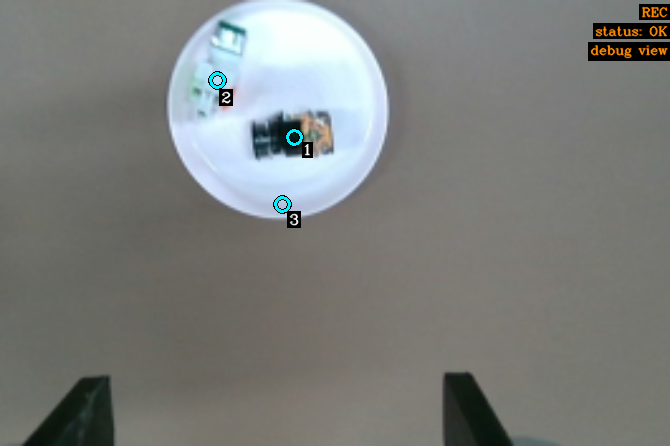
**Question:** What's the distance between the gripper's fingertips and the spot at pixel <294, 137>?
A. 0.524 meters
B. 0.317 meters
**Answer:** B. 0.317 meters

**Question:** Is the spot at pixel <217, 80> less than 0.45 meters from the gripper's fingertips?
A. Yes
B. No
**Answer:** A. Yes

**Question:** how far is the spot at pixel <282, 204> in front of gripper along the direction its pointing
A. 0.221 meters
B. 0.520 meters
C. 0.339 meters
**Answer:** C. 0.339 meters

